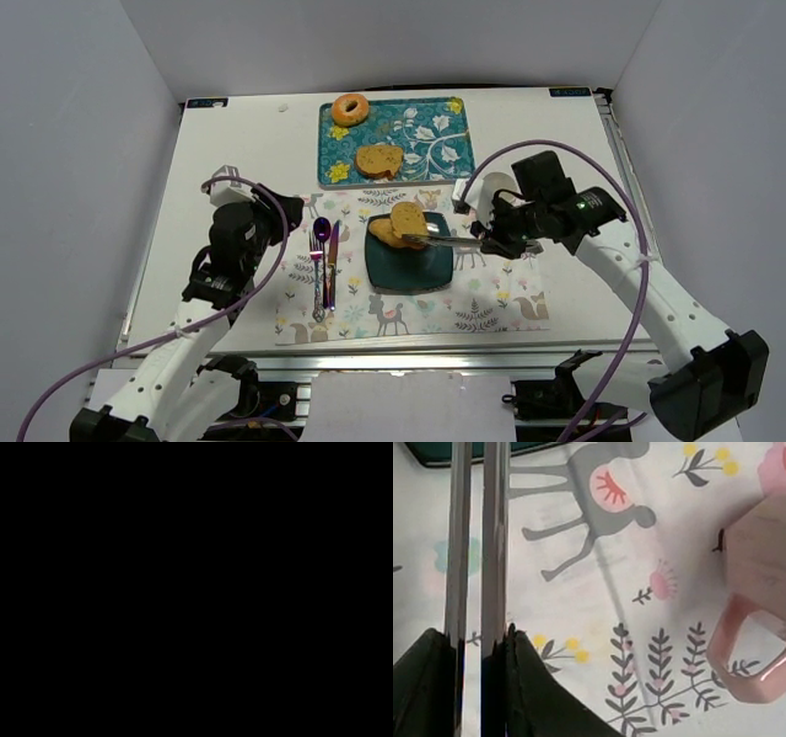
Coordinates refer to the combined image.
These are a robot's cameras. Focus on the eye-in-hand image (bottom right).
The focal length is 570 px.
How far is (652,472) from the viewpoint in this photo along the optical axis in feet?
1.05

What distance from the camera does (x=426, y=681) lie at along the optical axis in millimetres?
102

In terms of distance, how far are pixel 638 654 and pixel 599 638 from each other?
0.03 metres

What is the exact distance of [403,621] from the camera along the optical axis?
0.992 feet

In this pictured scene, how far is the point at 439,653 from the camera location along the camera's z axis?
0.399 feet

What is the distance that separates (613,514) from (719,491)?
62 millimetres

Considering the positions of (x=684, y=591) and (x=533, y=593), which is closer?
(x=533, y=593)

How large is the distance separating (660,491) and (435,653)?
0.23m

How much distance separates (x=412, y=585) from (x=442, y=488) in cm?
5.5

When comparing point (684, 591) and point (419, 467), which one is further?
point (684, 591)

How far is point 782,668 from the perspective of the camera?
0.25 metres

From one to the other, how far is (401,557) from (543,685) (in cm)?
21.4

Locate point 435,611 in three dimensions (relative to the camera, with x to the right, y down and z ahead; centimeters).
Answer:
(-8.6, 1.2, 30.6)

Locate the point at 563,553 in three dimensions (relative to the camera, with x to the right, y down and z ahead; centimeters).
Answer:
(-1.5, -2.0, 31.7)

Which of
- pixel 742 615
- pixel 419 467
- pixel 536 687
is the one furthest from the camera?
pixel 742 615

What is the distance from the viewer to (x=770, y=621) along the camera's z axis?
0.941 ft

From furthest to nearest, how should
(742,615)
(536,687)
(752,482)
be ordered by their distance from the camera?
(752,482) > (742,615) > (536,687)

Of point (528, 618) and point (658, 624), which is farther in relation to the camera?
point (658, 624)

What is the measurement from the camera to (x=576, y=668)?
33.6 centimetres

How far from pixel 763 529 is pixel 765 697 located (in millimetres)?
84

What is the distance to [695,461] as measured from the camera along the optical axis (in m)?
0.32

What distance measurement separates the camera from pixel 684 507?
0.33 metres

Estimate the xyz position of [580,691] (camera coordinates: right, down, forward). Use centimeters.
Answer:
(-0.6, 6.1, 34.0)
